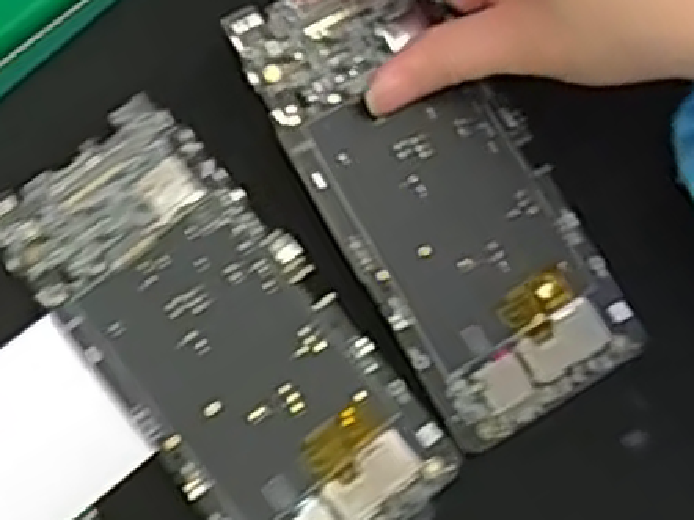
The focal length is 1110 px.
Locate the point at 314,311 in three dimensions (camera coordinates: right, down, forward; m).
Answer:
(-0.011, 0.016, 0.358)

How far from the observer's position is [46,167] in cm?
35.1

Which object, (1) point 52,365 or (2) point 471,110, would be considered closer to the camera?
(1) point 52,365

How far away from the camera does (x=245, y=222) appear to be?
1.181 ft

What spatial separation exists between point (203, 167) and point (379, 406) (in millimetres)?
95

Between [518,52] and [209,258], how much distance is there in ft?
0.375

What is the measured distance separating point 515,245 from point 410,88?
0.062m

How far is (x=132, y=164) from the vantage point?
358 mm

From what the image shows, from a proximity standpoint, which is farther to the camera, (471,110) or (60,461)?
(471,110)

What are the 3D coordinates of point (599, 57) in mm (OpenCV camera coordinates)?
(72, -59, 336)

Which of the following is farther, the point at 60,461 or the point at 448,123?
the point at 448,123

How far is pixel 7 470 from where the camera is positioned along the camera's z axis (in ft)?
1.078

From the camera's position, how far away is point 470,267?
36.6 centimetres

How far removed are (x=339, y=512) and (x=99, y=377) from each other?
0.272 feet

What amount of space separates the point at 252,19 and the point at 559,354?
5.69 inches

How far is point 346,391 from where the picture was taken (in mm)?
354

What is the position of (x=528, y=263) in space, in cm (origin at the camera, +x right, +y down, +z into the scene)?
(5.7, 0.1, 37.4)

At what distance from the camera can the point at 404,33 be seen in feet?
1.215

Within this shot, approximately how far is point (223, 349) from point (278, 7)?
4.44 inches

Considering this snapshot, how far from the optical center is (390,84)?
1.165ft

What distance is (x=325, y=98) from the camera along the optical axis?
0.360m
